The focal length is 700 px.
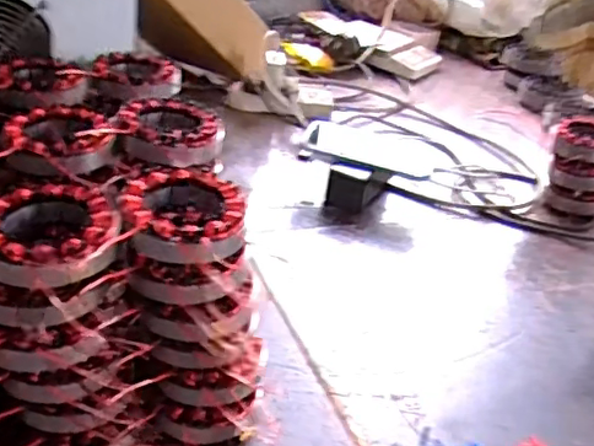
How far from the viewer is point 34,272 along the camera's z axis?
1.326ft

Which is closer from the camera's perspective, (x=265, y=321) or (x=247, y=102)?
(x=265, y=321)

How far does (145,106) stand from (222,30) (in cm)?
55.4

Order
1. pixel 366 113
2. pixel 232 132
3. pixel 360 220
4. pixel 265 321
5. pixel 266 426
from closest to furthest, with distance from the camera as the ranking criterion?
pixel 266 426
pixel 265 321
pixel 360 220
pixel 232 132
pixel 366 113

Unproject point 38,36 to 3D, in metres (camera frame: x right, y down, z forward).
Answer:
(-0.263, -0.190, 0.704)

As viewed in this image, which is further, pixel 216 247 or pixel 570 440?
pixel 570 440

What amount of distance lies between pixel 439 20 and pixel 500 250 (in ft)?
2.940

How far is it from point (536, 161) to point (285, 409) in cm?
74.0

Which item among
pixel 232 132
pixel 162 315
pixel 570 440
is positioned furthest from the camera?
pixel 232 132

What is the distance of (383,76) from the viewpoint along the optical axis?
54.10 inches

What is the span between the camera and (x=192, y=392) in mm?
512

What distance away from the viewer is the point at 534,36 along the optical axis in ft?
5.687

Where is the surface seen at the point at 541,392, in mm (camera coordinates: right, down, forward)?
(223, 154, 643)

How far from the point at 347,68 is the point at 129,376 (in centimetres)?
97.9

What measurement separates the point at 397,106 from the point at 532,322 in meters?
0.605

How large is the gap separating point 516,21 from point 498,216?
0.950 metres

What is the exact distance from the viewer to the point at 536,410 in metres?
0.621

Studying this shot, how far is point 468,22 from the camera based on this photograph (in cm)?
158.0

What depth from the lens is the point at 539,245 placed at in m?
0.887

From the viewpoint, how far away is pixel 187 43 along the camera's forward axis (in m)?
1.111

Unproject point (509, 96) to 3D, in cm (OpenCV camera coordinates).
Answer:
(41.7, -24.7, 140.1)

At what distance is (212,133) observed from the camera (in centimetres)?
57.9
